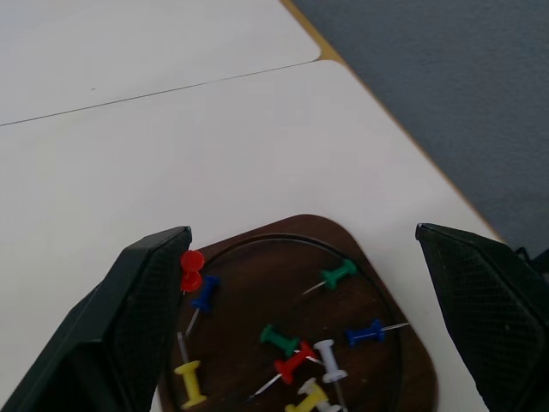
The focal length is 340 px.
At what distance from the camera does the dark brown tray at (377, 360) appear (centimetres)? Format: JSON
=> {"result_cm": 18.6}
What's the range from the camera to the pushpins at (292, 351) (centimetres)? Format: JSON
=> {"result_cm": 18.5}
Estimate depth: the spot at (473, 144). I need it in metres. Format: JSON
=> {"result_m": 0.450}
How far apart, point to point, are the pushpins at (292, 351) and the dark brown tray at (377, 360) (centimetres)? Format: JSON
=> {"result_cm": 4.8}
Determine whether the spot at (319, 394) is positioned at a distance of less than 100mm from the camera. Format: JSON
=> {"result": false}
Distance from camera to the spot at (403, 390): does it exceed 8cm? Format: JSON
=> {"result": true}
